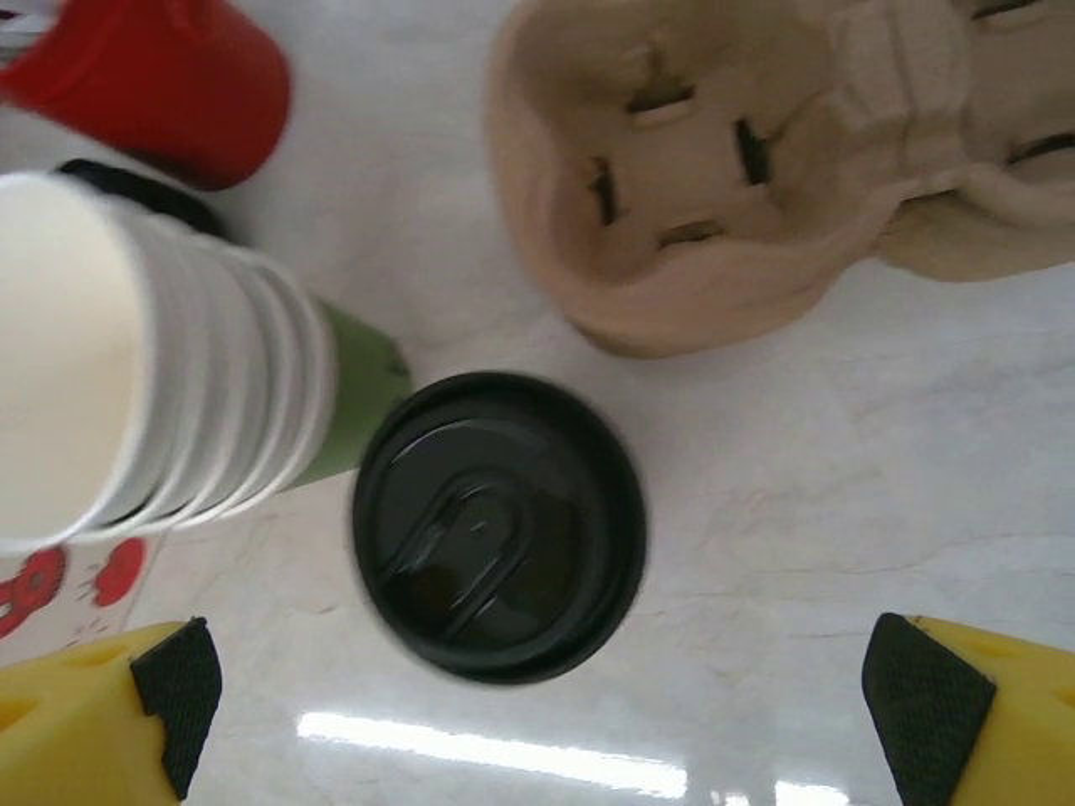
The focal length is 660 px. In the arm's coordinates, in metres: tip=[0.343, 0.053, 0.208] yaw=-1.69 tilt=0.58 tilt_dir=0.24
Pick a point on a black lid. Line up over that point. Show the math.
Black lid: pixel (498, 519)
Going straight down, the gripper lands at: (606, 566)
Offset right in the picture ≈ -0.028 m
Offset up in the picture ≈ 0.011 m
Picture right, in the arm's axes = (cos(yaw), sin(yaw)) = (cos(-1.69), sin(-1.69)) = (-0.119, -0.993)
Picture up, in the arm's axes = (-sin(yaw), cos(yaw)) = (0.993, -0.119)
Move = offset right * picture right + offset up * picture up = -0.028 * (-0.119, -0.993) + 0.011 * (0.993, -0.119) = (0.014, 0.026) m
Goal = tip + move = (0.343, 0.053) + (0.014, 0.026) = (0.357, 0.079) m
Distance to move = sqrt(0.014^2 + 0.026^2) = 0.030 m
Already lined up (within 0.02 m)? 0.030 >= 0.02, so no
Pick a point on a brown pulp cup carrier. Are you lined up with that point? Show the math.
Brown pulp cup carrier: pixel (702, 155)
Going straight down, the gripper lands at: (606, 566)
Offset right in the picture ≈ 0.028 m
Offset up in the picture ≈ 0.124 m
Picture right, in the arm's axes = (cos(yaw), sin(yaw)) = (cos(-1.69), sin(-1.69)) = (-0.119, -0.993)
Picture up, in the arm's axes = (-sin(yaw), cos(yaw)) = (0.993, -0.119)
Move = offset right * picture right + offset up * picture up = 0.028 * (-0.119, -0.993) + 0.124 * (0.993, -0.119) = (0.120, -0.043) m
Goal = tip + move = (0.343, 0.053) + (0.120, -0.043) = (0.463, 0.010) m
Distance to move = sqrt(0.120^2 + (-0.043)^2) = 0.127 m
Lined up (within 0.02 m)? 0.127 >= 0.02, so no
